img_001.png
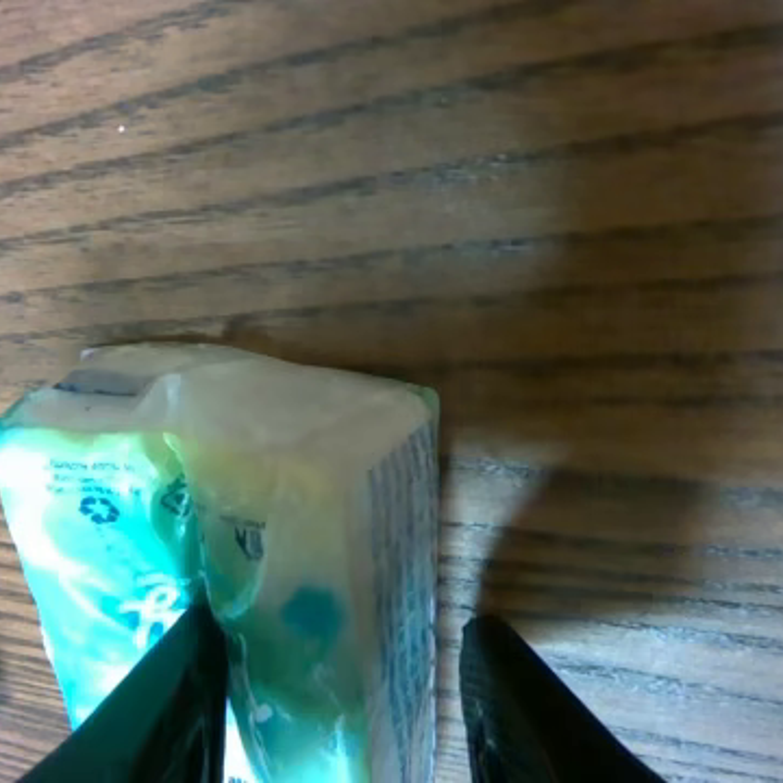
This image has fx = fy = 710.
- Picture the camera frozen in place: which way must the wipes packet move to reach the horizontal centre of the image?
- right
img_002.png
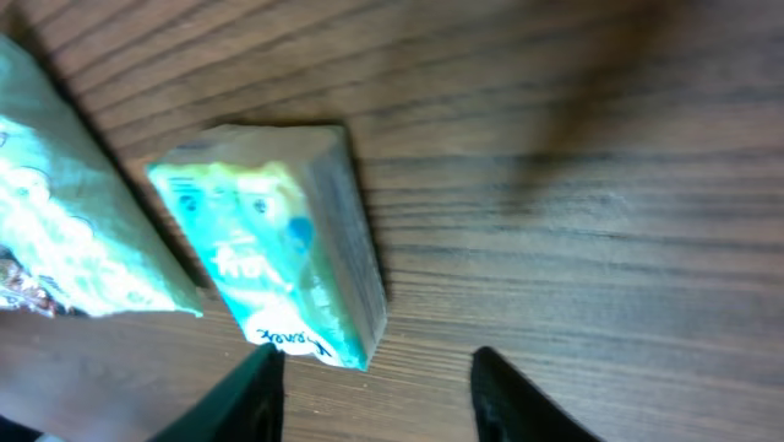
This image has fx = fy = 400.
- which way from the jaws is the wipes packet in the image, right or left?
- left
